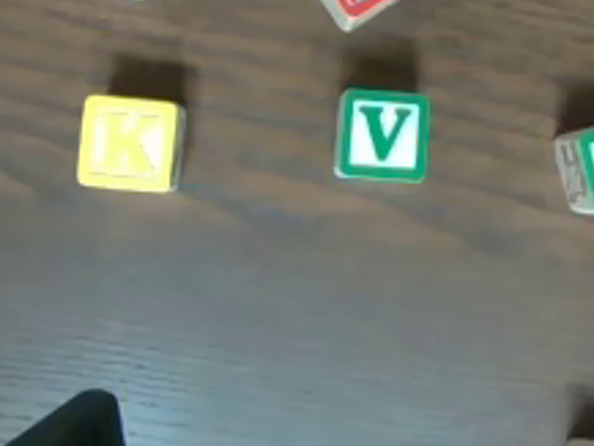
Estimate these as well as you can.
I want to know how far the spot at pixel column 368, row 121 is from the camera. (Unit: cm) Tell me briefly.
Around 30.5cm.
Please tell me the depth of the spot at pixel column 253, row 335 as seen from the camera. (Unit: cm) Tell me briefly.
33.9cm.
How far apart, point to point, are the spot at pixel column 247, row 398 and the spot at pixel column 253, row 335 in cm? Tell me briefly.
I'd say 2.3cm.
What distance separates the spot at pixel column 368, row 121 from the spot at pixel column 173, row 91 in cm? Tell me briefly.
~7.6cm
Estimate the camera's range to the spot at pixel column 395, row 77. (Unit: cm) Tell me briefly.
Around 33.4cm.
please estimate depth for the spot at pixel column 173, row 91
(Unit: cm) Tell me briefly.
It's about 33.3cm away.
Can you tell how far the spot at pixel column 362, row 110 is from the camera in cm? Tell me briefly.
It's roughly 30.5cm from the lens.
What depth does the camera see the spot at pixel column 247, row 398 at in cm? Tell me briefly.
Roughly 34.0cm from the viewpoint.
